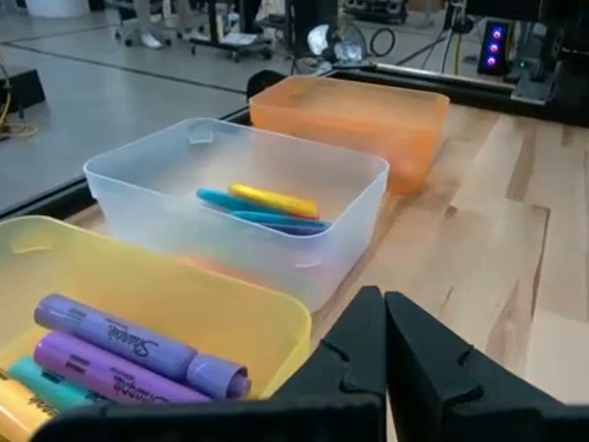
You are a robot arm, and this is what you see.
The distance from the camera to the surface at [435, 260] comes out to 332 millimetres.
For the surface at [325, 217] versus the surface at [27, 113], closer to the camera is the surface at [325, 217].
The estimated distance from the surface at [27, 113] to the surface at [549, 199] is 3712 millimetres.
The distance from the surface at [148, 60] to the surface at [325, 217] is 4606 millimetres.
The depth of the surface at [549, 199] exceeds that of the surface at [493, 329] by 142 millimetres.
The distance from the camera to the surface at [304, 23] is 4471 millimetres.
